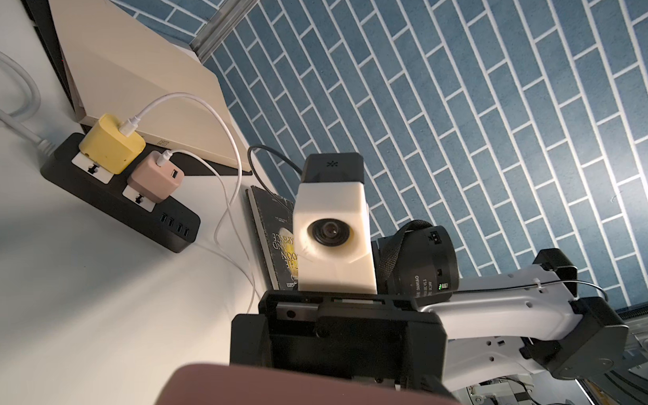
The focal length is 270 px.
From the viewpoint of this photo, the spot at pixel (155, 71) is 44.7cm away.
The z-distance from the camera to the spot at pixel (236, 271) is 41.5cm.
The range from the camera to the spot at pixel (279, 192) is 73.4cm.
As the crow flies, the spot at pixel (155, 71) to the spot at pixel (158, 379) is 42.9cm.
